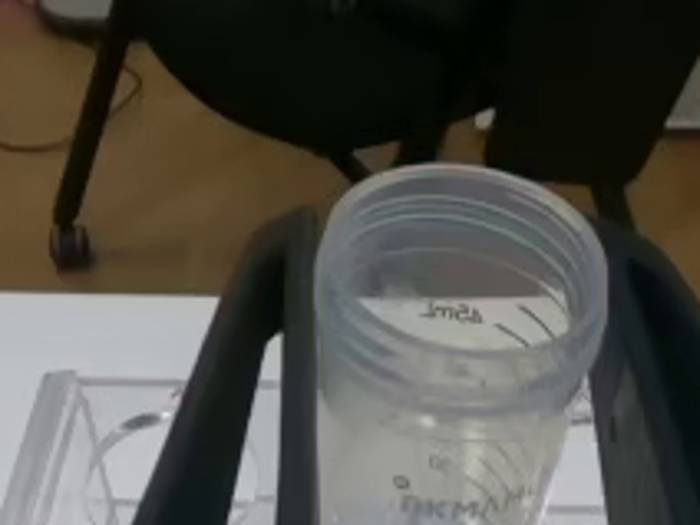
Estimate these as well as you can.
**Question:** Estimate depth: the surface at (658, 183). No need to be exact. Say it as you would aloud.
**Answer:** one hundred fifty-three centimetres

**Question:** Tell me how far into the scene the surface at (143, 302) sits, measured from the camera. No need to be exact. Say it as you would aloud.
**Answer:** thirty-one centimetres

**Question:** how far away is the surface at (61, 11) from the camera in this shot
No need to be exact. Say it as you would aloud.
**Answer:** one hundred eighty-four centimetres

**Question:** Pick the nearer of the surface at (605, 179) and the surface at (64, 87).
**Answer:** the surface at (605, 179)

**Question:** Compute the depth of the surface at (523, 80) in camera coordinates. No need to be exact. Say it as you would aloud.
**Answer:** seventy-eight centimetres

**Question:** What's the camera depth reading for the surface at (44, 338)? No need to be exact. Say it as you would aloud.
**Answer:** thirty centimetres

**Question:** Could you tell me how far apart the surface at (143, 302) and the surface at (44, 338) really are? No need to be exact. Say it as you would aloud.
**Answer:** three centimetres

